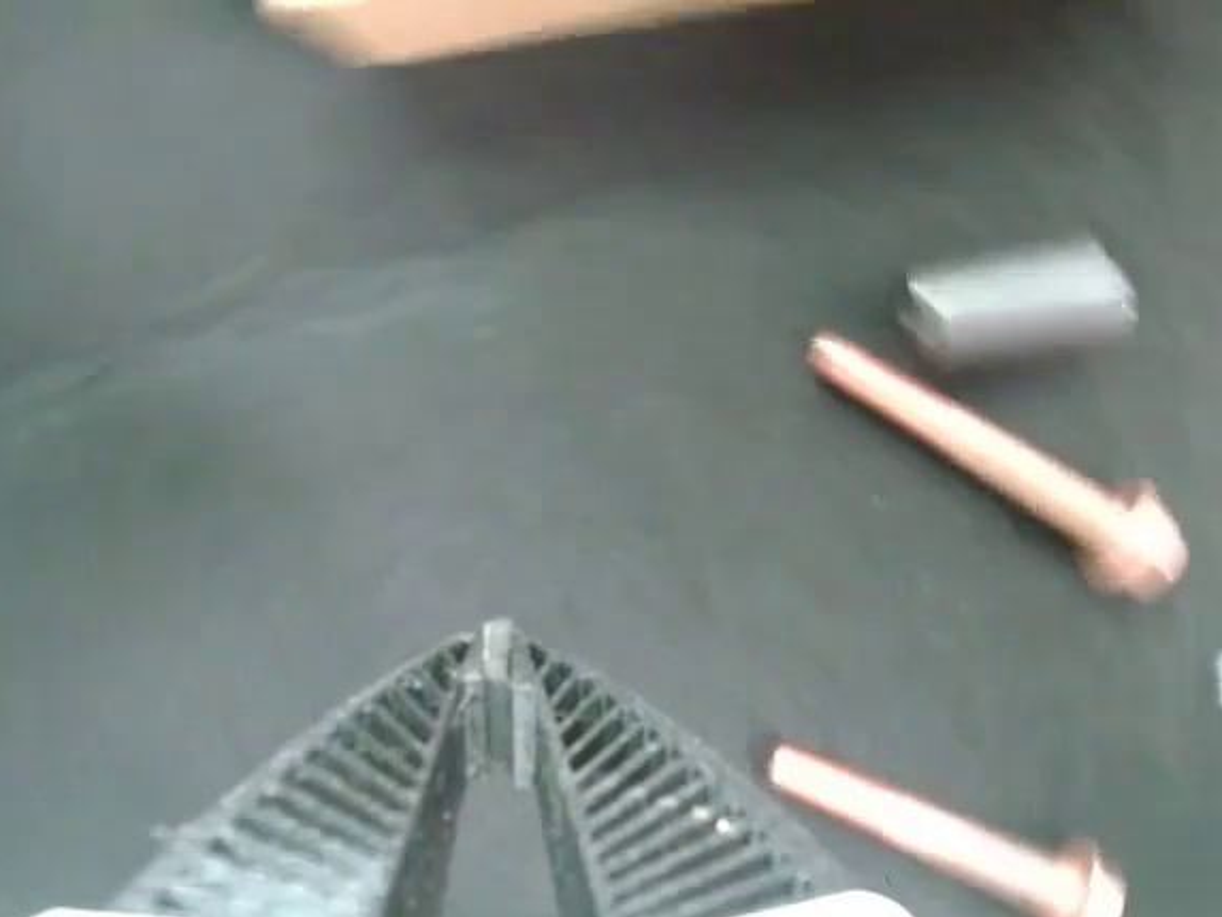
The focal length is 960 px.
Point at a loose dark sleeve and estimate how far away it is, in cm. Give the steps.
Position in the image: (1018, 299)
Endpoints: (1008, 251), (1027, 356)
Size in pixels = sqrt((1027 - 1008)^2 + (356 - 251)^2) = 107 px
True size: about 2.1 cm
Distance from the camera = focal length * true size / size in pixels = 960 * 2.1 / 107 = 18.8 cm
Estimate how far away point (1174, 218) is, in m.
0.186
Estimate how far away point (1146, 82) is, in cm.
18.3
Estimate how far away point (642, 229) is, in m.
0.197
